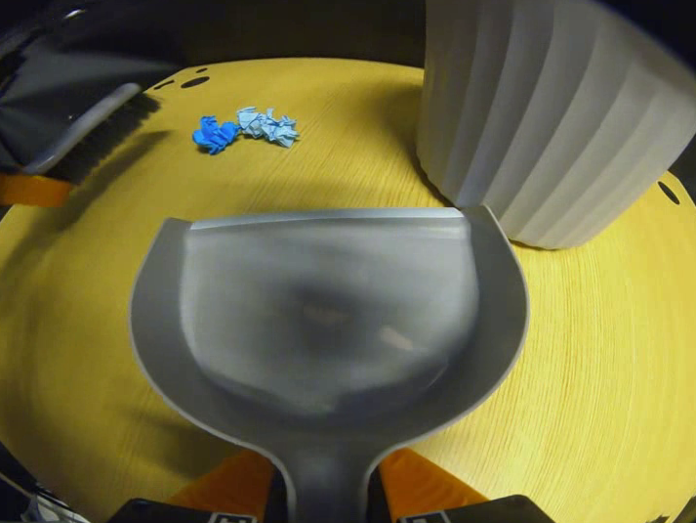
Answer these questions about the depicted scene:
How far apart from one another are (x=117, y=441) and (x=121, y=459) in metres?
0.01

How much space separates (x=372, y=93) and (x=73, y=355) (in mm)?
425

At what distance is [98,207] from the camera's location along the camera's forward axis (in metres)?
0.23

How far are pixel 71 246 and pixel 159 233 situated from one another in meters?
0.15

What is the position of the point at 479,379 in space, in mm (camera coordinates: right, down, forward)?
(56, 54, 113)

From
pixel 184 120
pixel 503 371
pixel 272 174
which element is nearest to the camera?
pixel 503 371

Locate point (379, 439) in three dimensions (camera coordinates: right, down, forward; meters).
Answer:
(0.014, 0.078, 0.103)

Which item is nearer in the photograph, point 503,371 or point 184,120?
point 503,371

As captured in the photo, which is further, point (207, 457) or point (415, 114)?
point (415, 114)

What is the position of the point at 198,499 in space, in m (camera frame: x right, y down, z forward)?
(-0.046, 0.083, 0.061)

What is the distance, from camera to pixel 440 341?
0.480 feet

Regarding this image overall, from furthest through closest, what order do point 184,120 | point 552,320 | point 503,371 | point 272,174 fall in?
1. point 184,120
2. point 272,174
3. point 552,320
4. point 503,371

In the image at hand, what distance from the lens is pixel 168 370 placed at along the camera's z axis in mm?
114

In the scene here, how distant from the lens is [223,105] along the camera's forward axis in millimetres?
331

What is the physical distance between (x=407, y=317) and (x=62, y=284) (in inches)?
10.65

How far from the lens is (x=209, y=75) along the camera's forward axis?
0.43 m

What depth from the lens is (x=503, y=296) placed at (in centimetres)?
14.0

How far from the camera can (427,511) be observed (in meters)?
0.06

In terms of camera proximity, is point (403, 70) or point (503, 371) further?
point (403, 70)

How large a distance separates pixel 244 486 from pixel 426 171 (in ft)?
0.79

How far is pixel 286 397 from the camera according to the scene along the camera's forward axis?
0.429 feet

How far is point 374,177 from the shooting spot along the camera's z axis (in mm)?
234

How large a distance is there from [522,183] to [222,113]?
330 millimetres
